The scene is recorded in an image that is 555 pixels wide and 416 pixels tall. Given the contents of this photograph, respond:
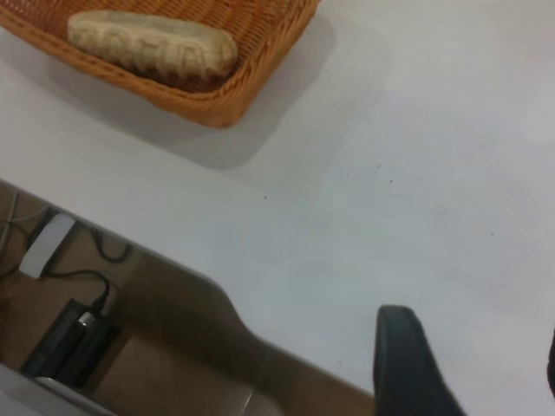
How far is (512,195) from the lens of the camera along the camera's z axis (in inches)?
17.32

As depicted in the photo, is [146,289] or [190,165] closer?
[190,165]

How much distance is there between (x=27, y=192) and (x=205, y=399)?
0.74 meters

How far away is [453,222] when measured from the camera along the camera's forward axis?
1.417 feet

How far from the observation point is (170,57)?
42.3cm

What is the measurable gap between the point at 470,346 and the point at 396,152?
0.17 meters

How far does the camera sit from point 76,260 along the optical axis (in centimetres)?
120.7

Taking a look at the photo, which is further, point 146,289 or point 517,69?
point 146,289

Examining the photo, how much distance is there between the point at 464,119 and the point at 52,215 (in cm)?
105.8

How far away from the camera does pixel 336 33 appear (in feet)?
1.68

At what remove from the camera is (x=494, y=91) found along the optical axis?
1.577 feet

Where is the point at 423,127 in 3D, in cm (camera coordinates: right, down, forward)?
(13.3, -7.5, 46.8)

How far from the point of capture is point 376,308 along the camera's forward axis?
406 mm

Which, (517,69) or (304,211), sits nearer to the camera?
(304,211)

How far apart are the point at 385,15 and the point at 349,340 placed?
318mm

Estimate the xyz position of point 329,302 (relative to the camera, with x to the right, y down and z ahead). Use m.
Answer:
(0.043, 0.070, 0.409)

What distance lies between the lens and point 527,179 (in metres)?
0.45
